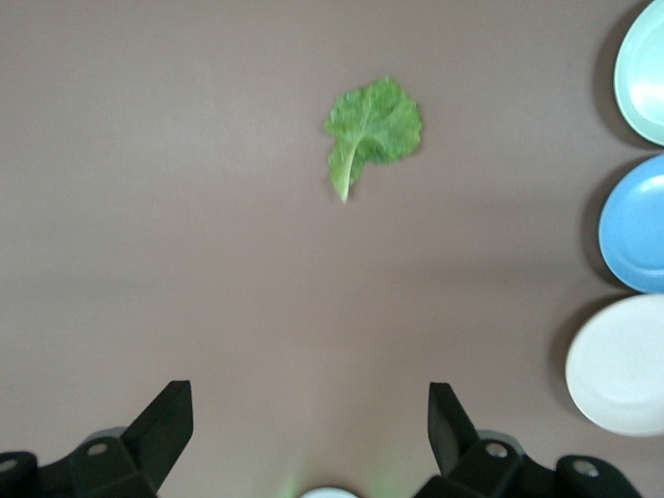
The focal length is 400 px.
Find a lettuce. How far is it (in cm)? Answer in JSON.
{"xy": [375, 121], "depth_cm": 55.1}
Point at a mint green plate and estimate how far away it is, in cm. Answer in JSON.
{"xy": [639, 62], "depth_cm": 51.3}
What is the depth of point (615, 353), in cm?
60.9
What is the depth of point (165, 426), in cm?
12.8
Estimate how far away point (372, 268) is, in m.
0.611
